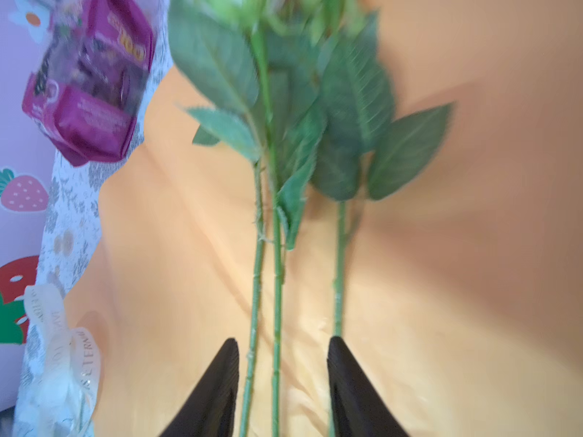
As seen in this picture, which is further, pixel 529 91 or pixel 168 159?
pixel 168 159

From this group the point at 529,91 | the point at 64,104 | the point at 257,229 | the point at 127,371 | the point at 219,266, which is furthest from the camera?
the point at 127,371

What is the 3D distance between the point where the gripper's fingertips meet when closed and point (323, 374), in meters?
0.077

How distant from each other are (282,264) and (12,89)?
0.574 meters

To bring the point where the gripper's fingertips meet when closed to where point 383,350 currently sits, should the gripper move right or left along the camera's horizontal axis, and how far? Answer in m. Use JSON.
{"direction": "right", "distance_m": 0.055}

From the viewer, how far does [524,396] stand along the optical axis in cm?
11.1

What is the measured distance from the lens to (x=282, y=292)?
17.3cm

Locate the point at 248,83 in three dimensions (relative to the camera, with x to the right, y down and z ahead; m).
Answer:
(-0.023, -0.066, 0.127)

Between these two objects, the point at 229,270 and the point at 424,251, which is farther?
the point at 229,270

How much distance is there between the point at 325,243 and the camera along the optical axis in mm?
159

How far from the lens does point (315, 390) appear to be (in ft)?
0.517

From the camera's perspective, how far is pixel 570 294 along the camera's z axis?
0.348 feet

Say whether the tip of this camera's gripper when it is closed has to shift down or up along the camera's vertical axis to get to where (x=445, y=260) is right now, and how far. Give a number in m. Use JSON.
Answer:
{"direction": "up", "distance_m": 0.029}

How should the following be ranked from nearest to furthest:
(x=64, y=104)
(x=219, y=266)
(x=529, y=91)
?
1. (x=529, y=91)
2. (x=219, y=266)
3. (x=64, y=104)

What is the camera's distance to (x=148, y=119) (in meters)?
0.266

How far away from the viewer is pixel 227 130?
0.445ft

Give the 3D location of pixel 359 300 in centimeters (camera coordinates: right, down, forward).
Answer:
(3.9, 4.5, 14.7)

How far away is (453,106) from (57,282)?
1.738ft

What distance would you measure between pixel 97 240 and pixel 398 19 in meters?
0.383

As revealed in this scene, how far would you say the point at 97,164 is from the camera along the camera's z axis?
12.92 inches

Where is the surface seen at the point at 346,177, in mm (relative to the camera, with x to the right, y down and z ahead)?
(30, -21, 138)

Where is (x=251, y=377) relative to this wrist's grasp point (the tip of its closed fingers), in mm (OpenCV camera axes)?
(-25, 59, 84)

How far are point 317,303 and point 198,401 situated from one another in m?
0.103

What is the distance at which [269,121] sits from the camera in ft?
0.439

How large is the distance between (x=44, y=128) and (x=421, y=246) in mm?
381

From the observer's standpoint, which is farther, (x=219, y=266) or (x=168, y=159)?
(x=168, y=159)

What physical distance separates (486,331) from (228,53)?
0.583 feet
